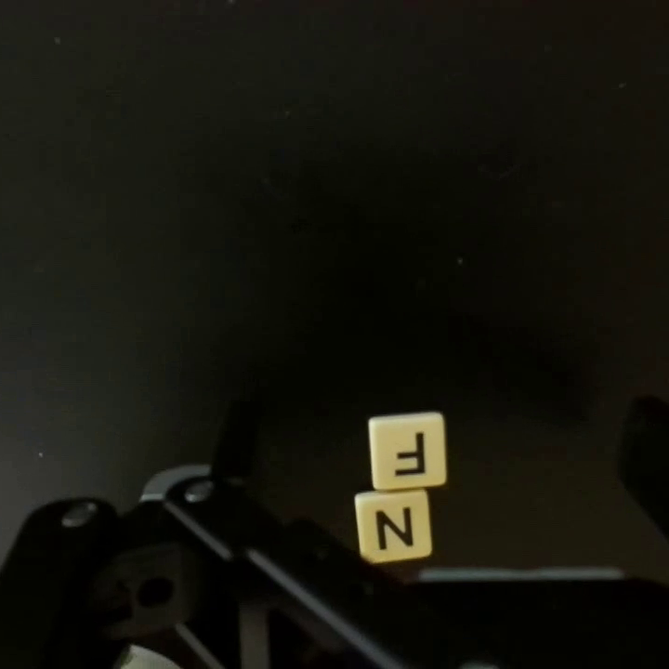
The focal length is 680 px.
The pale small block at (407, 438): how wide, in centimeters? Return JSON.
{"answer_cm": 2}
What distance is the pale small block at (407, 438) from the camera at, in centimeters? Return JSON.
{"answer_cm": 18}
